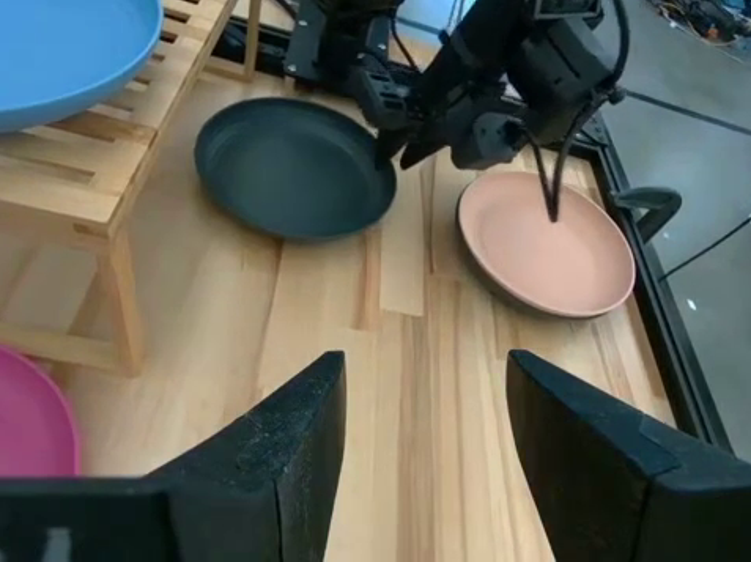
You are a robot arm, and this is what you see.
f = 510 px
Input: Where do I need to move, side to side and up and down, to be pointing at the blue plate @ (0,60)?
Output: Left by 208 millimeters / up by 71 millimeters
Input: How far forward along the gripper's pointing direction does the blue plate @ (0,60) sit relative to the gripper's fingertips?
Output: 187 millimeters
